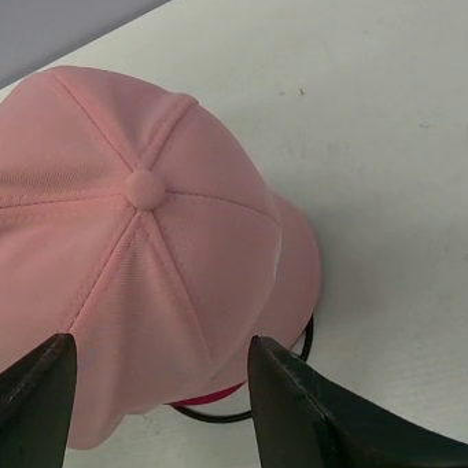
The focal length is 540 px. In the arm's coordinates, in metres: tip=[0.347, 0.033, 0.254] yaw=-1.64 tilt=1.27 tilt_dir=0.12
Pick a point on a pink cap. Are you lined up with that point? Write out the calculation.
Pink cap: pixel (102, 213)
Where the gripper would land if lowered vertically: (354, 411)
Offset right in the image ≈ -0.034 m
Offset up in the image ≈ 0.054 m
Image right, in the arm's axes = (cos(yaw), sin(yaw)) = (cos(-1.64), sin(-1.64)) = (-0.069, -0.998)
Image up, in the arm's axes = (-sin(yaw), cos(yaw)) = (0.998, -0.069)
Move = offset right × image right + offset up × image up = -0.034 × (-0.069, -0.998) + 0.054 × (0.998, -0.069) = (0.056, 0.030) m
Target = tip + move = (0.347, 0.033) + (0.056, 0.030) = (0.403, 0.063) m
Distance to move = √(0.056² + 0.030²) = 0.064 m
Lined up (within 0.02 m)? 0.064 ≥ 0.02, so no
